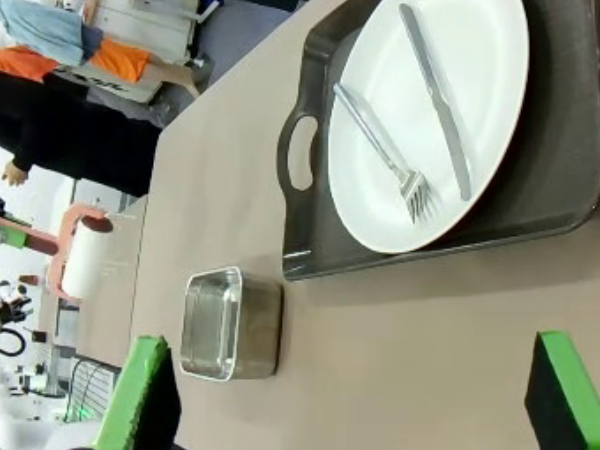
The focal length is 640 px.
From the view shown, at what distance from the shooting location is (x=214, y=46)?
4444 millimetres

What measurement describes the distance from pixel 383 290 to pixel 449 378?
4.47 inches

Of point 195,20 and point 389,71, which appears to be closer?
point 389,71

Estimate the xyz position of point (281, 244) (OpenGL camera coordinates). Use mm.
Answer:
(-21, -22, -732)

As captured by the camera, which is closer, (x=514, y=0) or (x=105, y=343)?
(x=514, y=0)

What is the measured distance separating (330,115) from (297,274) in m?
0.167

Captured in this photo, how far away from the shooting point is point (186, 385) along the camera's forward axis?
92.6 centimetres

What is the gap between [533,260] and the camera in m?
0.400

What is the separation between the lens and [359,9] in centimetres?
62.5

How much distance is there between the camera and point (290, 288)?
691mm

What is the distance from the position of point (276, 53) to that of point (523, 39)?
0.496 m

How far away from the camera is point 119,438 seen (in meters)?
0.106

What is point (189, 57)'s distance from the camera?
15.761 ft

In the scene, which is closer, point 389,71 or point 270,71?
point 389,71

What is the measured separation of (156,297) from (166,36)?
3869mm

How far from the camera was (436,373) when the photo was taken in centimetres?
46.2

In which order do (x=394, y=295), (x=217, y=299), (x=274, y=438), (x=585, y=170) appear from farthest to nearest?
1. (x=217, y=299)
2. (x=274, y=438)
3. (x=394, y=295)
4. (x=585, y=170)

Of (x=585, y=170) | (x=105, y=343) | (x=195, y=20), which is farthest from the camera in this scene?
(x=195, y=20)

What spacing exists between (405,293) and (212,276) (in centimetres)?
31.3

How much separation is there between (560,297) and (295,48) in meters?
0.533

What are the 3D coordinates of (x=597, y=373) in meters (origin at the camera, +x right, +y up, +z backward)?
(0.170, -0.089, -0.337)

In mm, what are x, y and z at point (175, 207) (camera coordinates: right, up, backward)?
(-224, 30, -1137)

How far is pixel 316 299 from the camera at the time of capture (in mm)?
636
